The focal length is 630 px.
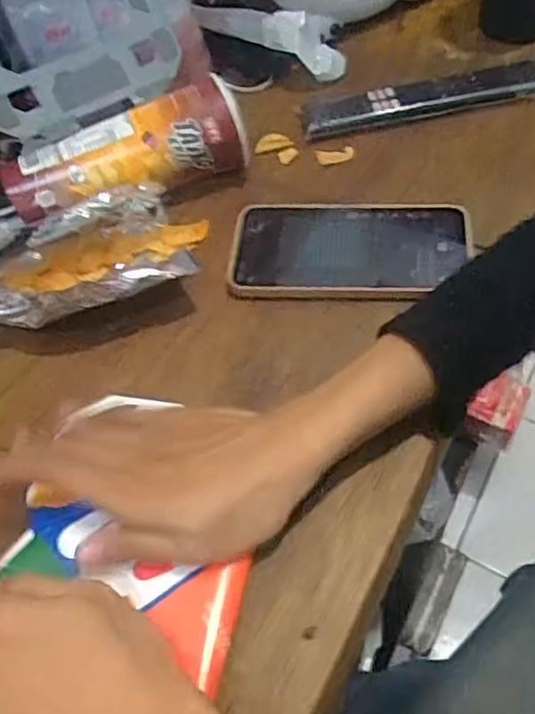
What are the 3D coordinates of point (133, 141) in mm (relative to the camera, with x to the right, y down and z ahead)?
(-92, -152, 448)

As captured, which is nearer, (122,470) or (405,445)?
(122,470)

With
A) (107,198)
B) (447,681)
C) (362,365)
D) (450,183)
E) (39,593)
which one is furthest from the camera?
(450,183)

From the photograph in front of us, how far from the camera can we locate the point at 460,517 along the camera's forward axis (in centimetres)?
109.6

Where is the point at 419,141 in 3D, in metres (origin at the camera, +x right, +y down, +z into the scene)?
(0.124, -0.175, 0.494)

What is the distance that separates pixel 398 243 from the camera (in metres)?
0.423

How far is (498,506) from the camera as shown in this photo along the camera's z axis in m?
1.107

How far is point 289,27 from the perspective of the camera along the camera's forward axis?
0.520 metres

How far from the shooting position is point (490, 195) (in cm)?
48.8

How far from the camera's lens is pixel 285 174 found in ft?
1.622

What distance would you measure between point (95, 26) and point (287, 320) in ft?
0.849

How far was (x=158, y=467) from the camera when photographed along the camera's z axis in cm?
31.9

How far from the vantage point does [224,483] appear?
0.312m

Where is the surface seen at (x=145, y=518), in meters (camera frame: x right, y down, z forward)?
(-0.056, 0.075, 0.311)

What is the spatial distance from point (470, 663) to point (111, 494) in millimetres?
258

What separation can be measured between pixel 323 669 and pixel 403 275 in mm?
234

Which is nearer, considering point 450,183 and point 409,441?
point 409,441

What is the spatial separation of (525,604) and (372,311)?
23.6 centimetres

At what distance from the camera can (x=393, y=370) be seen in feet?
1.055

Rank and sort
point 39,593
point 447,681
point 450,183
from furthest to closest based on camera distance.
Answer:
point 450,183 → point 447,681 → point 39,593

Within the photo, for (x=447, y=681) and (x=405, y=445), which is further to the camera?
(x=447, y=681)

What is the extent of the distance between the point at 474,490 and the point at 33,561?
0.908 m

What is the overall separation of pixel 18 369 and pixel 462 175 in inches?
14.02
